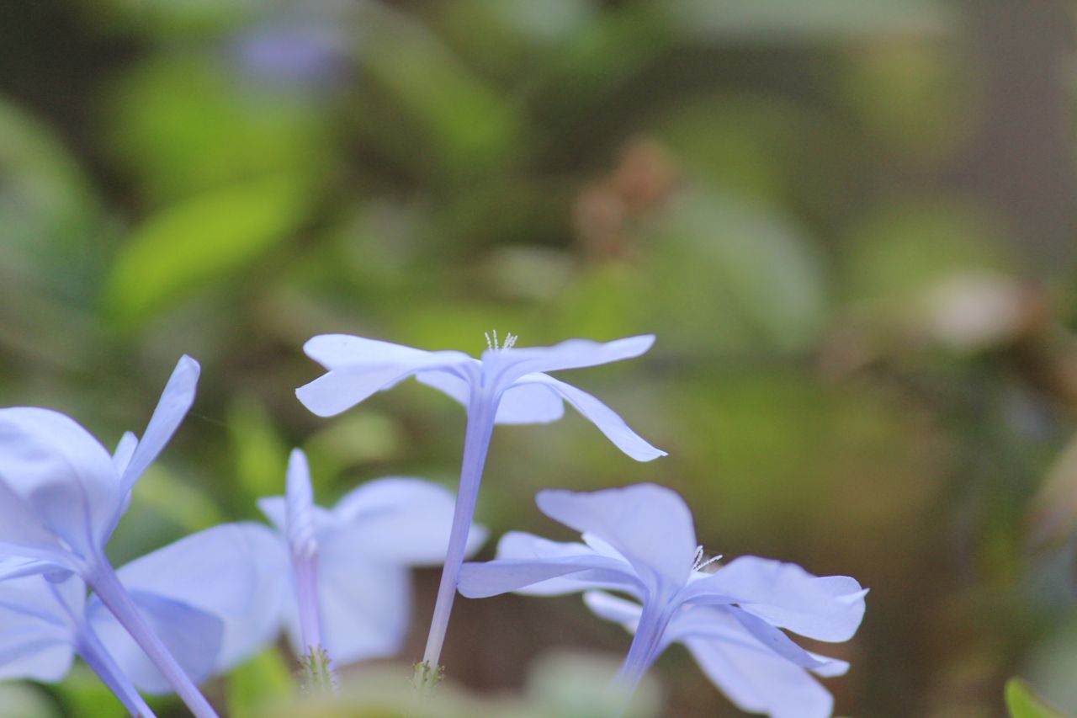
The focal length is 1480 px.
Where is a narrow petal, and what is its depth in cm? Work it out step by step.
Position in the image: (785, 598)
Edges: (692, 582), (862, 613)
Apparent size = sqrt((862 - 692)^2 + (613 - 582)^2) = 173 px
Real size: about 1.5 cm
Depth = focal length * real size / apparent size = 1480 * 1.5 / 173 = 12.8 cm
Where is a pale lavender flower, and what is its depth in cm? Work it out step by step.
Position in the image: (484, 404)
Edges: (310, 407), (658, 449)
Apparent size = sqrt((658 - 310)^2 + (449 - 407)^2) = 351 px
Real size: about 3.2 cm
Depth = focal length * real size / apparent size = 1480 * 3.2 / 351 = 13.5 cm
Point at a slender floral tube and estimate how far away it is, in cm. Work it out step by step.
Position in the image: (461, 518)
Edges: (431, 670), (480, 390)
Apparent size = sqrt((480 - 431)^2 + (670 - 390)^2) = 284 px
Real size: about 2.7 cm
Depth = focal length * real size / apparent size = 1480 * 2.7 / 284 = 14.1 cm
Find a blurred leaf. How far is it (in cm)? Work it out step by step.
Position in the image: (200, 244)
Edges: (106, 300), (304, 185)
Apparent size = sqrt((304 - 106)^2 + (300 - 185)^2) = 229 px
Real size: about 4.3 cm
Depth = focal length * real size / apparent size = 1480 * 4.3 / 229 = 27.8 cm
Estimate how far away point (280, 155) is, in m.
0.385
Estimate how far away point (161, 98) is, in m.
0.382
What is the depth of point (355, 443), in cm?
23.9
